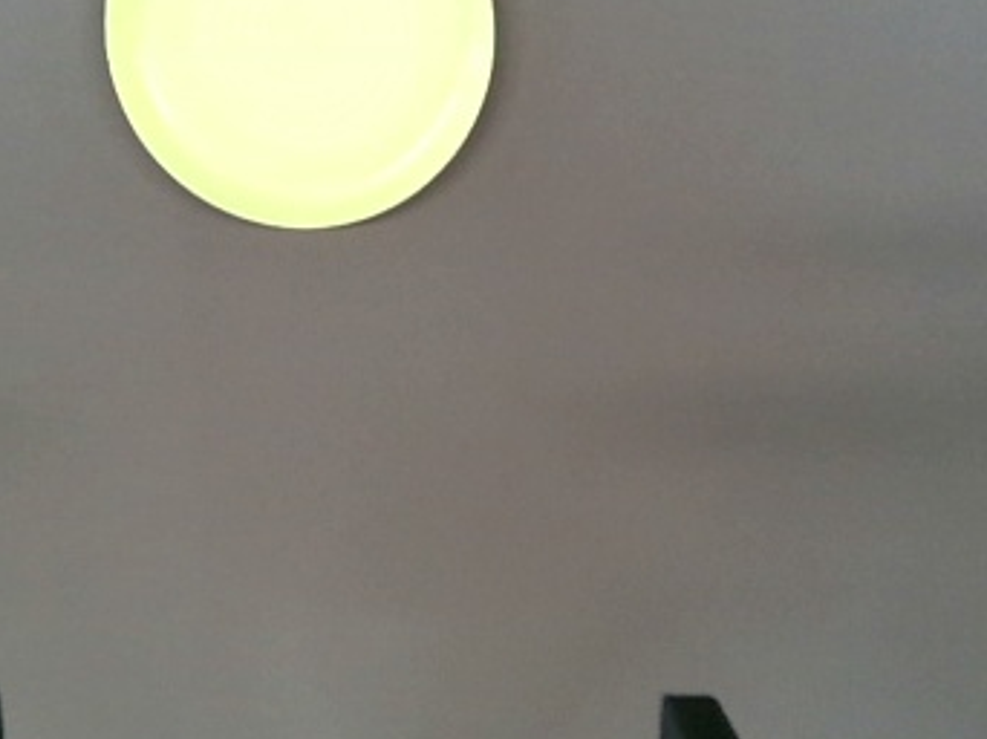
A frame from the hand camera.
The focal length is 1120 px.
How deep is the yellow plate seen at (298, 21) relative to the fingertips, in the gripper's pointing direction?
0.40 m
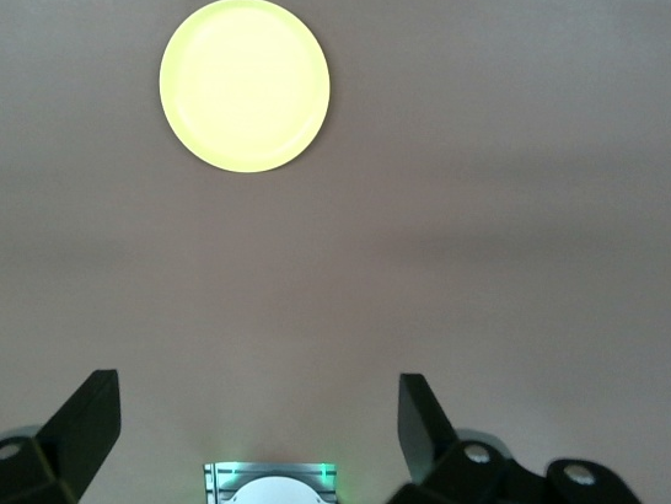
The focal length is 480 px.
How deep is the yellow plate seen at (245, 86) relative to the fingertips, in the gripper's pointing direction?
0.39 m
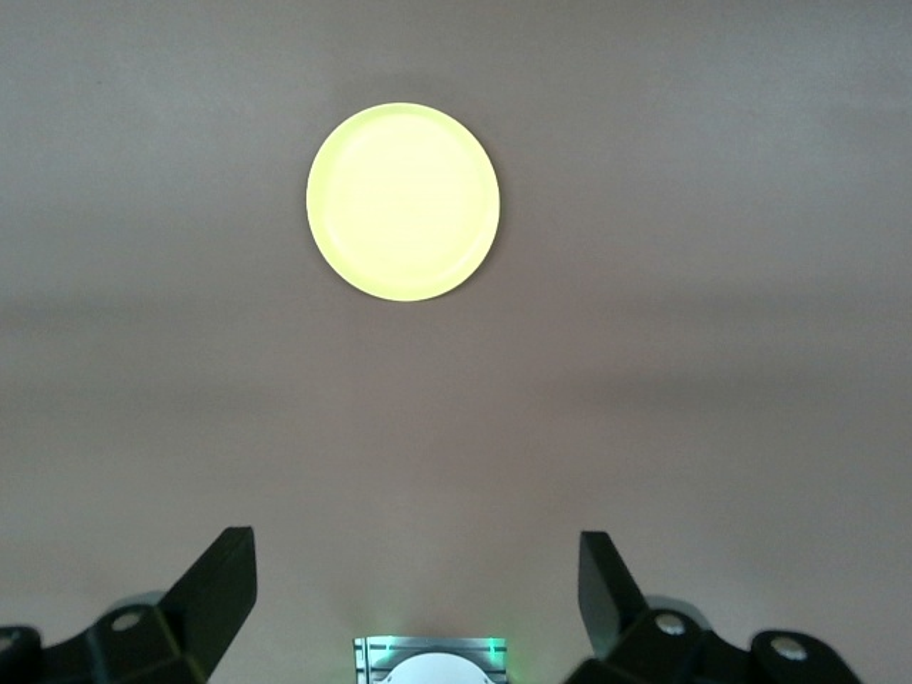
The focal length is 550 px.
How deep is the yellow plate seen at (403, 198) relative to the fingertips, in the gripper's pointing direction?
0.40 m
